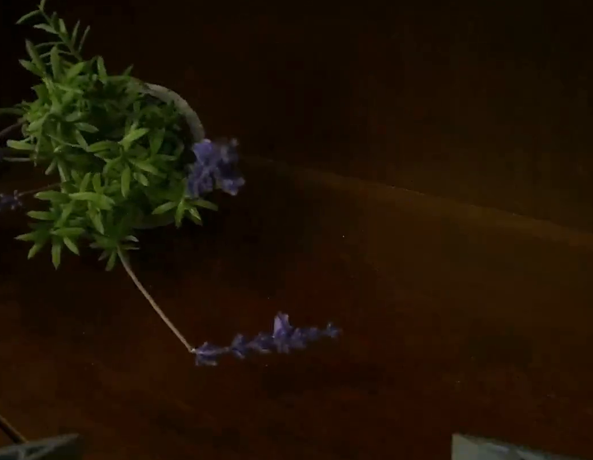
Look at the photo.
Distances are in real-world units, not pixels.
distance from the point at (512, 180) to the point at (511, 275) is roughly 2.7 inches
The difference in camera distance, the point at (395, 219) minus the point at (359, 282), is 2.0 inches.
A straight line from the point at (428, 412) to the point at (87, 318) would be 7.9 inches long.
